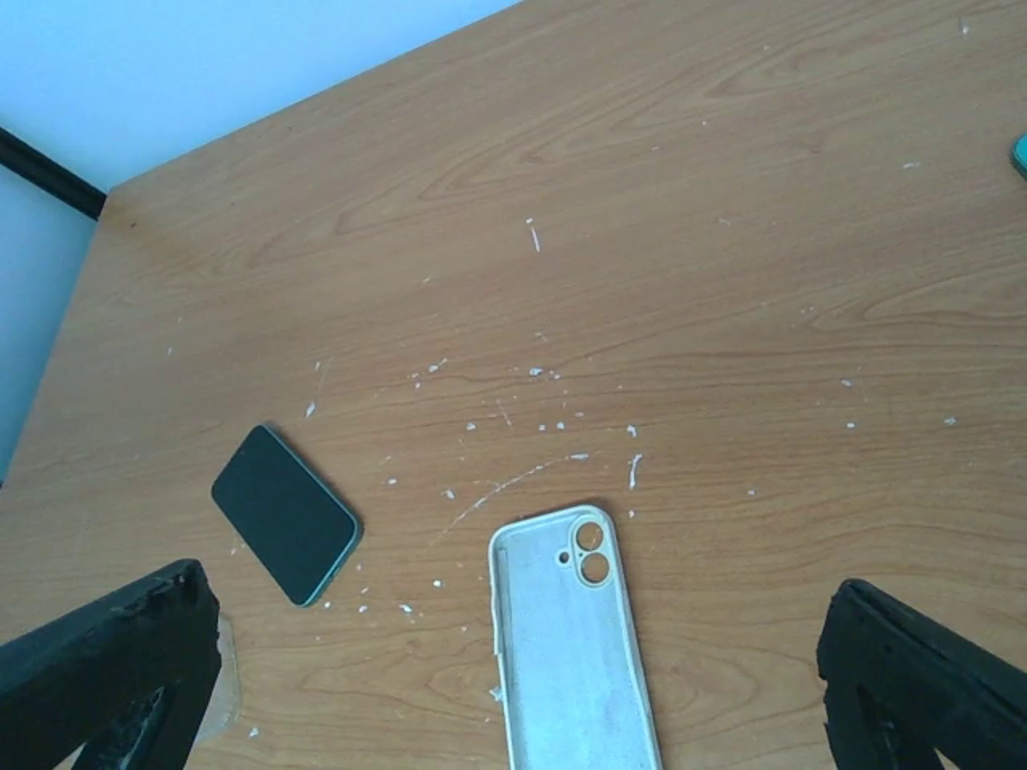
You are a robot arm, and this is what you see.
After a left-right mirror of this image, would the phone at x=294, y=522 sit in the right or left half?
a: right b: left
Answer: a
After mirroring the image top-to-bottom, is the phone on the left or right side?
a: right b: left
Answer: b
